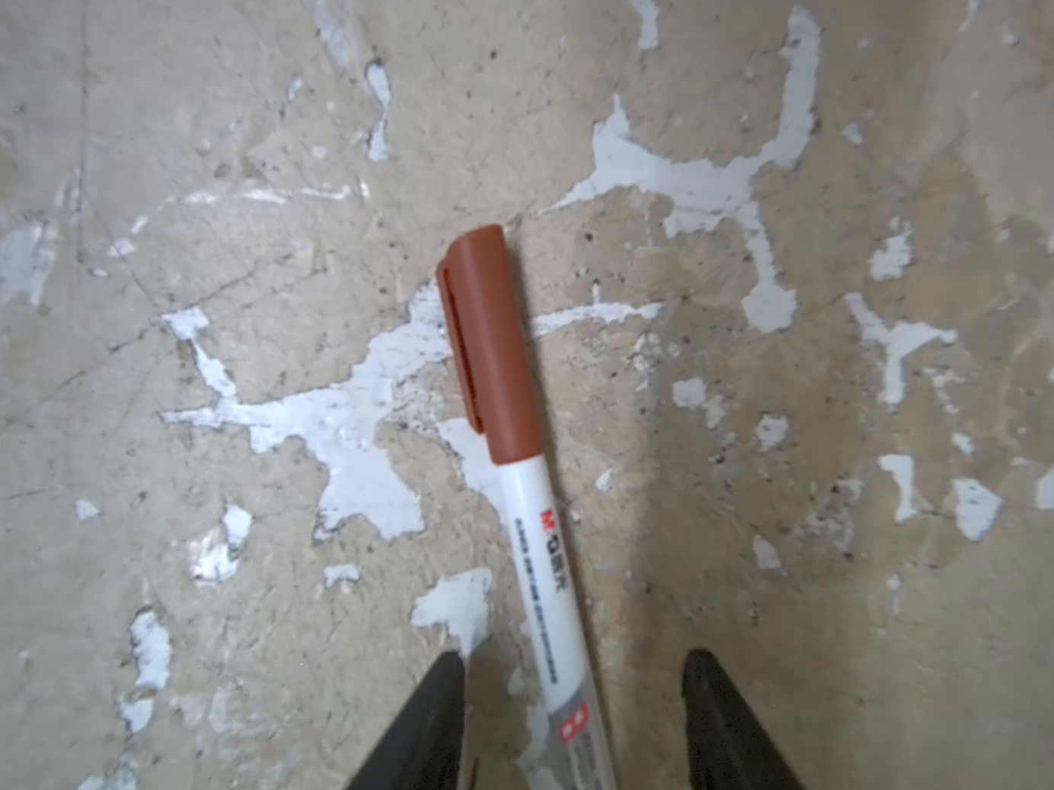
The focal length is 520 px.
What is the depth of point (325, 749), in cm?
10.0
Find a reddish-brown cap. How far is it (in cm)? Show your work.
Position in the image: (474, 272)
Edges: (454, 354), (524, 339)
Size in the image = sqrt((524 - 454)^2 + (354 - 339)^2) = 72 px
Actual size: about 1.4 cm
Distance = focal length * actual size / size in the image = 520 * 1.4 / 72 = 10.1 cm
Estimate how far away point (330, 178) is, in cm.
10.1
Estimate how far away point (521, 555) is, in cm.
9.8
